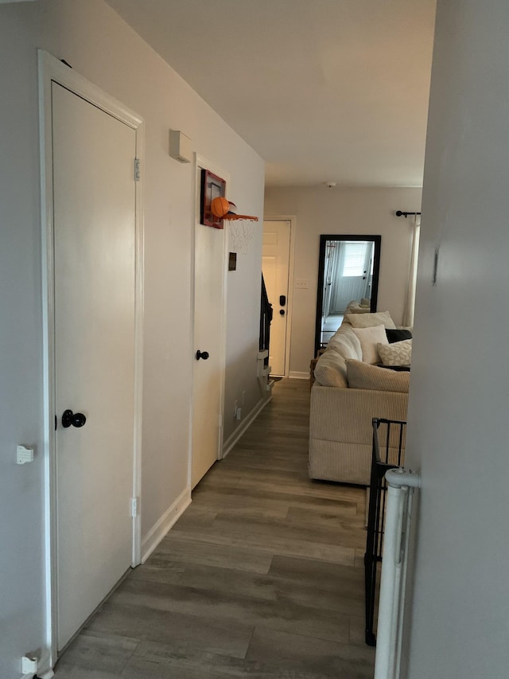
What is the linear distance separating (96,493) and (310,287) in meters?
5.17

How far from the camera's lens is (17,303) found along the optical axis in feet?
5.34

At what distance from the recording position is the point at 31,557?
1.77 metres

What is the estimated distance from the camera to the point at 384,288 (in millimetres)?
6852

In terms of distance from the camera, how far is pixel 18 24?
5.11 ft

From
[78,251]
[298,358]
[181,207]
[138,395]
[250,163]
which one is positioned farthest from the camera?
[298,358]

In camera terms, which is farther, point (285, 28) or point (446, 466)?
point (285, 28)

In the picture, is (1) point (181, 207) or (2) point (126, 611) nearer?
(2) point (126, 611)

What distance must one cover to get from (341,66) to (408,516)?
90.5 inches

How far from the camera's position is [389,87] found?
299 centimetres

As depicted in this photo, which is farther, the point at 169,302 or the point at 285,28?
the point at 169,302

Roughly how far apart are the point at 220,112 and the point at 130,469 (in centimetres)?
242

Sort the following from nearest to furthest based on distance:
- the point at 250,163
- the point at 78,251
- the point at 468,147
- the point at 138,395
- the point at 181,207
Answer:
the point at 468,147 < the point at 78,251 < the point at 138,395 < the point at 181,207 < the point at 250,163

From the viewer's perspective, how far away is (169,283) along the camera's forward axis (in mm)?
2861

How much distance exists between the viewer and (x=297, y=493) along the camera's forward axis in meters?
3.57

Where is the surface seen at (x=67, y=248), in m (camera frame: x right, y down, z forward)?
(-0.67, -0.32, 1.87)

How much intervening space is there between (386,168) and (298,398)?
269 cm

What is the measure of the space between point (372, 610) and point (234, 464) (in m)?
2.04

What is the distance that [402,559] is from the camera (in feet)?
4.35

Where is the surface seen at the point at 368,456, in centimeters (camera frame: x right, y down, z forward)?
(79, 81, 364)

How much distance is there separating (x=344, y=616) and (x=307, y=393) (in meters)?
4.09

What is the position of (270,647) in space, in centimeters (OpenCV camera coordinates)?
(6, 123, 209)

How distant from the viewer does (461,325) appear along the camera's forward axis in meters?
0.83
